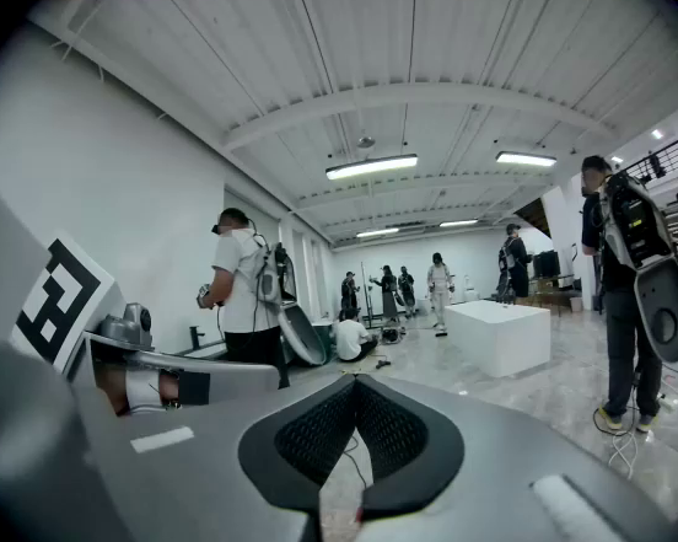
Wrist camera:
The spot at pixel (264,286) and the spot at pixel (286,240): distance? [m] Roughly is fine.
2.0

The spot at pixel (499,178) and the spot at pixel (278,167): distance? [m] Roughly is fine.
3.4

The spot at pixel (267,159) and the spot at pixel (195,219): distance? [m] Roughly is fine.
1.2

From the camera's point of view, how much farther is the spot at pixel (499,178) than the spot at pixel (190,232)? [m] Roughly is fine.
1.0

